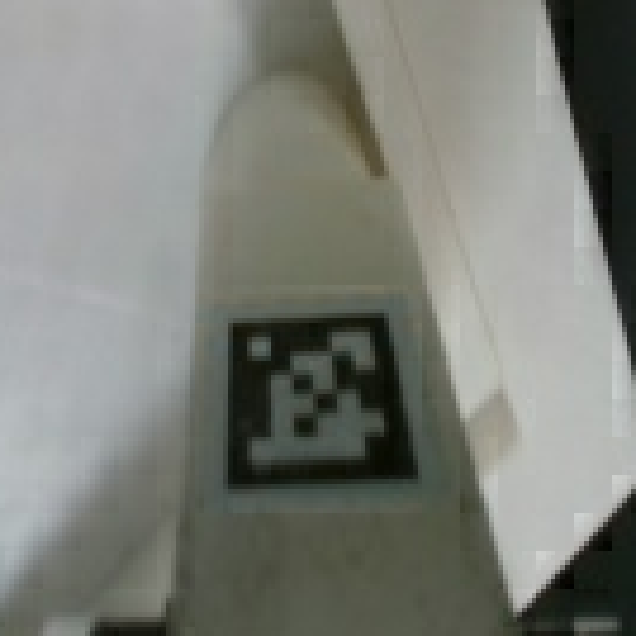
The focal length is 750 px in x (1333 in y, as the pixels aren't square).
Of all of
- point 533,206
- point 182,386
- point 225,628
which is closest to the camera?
point 225,628

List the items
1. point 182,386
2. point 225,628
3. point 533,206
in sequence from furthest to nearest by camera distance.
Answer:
1. point 182,386
2. point 533,206
3. point 225,628

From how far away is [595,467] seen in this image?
140 mm

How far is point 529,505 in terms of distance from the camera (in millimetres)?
139

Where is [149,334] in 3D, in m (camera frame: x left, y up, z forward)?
(0.034, -0.002, 0.149)

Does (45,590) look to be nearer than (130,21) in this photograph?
No

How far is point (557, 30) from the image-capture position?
0.488 feet

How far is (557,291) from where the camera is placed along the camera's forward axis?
129mm

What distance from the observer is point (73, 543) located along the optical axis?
158mm

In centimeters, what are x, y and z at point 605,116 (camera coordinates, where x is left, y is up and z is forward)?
(-5.8, 2.3, 15.5)

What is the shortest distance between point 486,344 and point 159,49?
0.215 ft

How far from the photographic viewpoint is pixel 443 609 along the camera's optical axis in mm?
68

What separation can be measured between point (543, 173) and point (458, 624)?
6.7 cm

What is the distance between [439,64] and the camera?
11.6cm

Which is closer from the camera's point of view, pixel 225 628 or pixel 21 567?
pixel 225 628

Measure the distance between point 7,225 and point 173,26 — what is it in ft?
0.126

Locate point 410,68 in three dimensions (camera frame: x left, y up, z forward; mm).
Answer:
(-14, 22, 115)

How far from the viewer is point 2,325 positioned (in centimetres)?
14.3

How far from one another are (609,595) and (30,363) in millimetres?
137

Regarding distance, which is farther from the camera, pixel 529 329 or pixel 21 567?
pixel 21 567

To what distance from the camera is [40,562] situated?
0.158 metres

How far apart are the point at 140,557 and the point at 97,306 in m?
0.033
